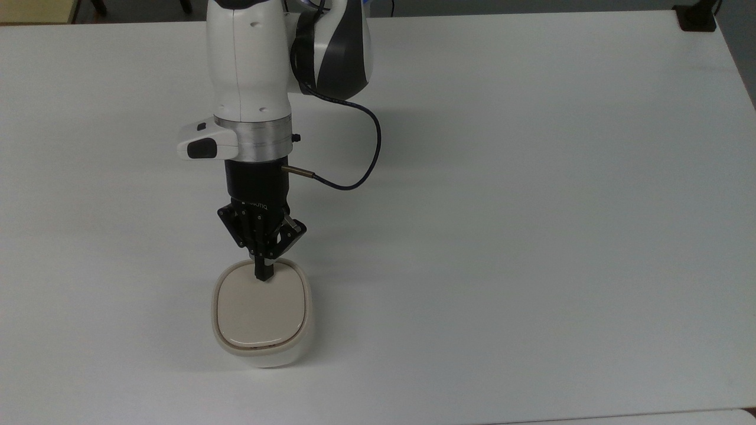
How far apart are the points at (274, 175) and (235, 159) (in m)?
0.047
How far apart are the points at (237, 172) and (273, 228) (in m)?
0.086
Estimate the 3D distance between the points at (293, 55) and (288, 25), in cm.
3.6
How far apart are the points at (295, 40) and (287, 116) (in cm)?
9.2
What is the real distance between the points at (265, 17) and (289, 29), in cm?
8.2
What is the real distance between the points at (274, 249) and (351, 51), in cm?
25.9
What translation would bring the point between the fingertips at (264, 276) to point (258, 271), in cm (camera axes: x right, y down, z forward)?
-0.5, -0.8, -1.4
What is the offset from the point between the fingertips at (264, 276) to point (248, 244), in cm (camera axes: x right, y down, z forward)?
-1.5, -4.5, -2.7
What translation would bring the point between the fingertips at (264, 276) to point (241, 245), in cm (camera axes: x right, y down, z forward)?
-2.6, -4.4, -2.1
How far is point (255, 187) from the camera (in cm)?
61.1
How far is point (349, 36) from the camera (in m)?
0.606
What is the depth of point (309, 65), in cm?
61.9
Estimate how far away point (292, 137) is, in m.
0.625
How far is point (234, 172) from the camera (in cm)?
60.8
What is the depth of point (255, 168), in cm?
60.3
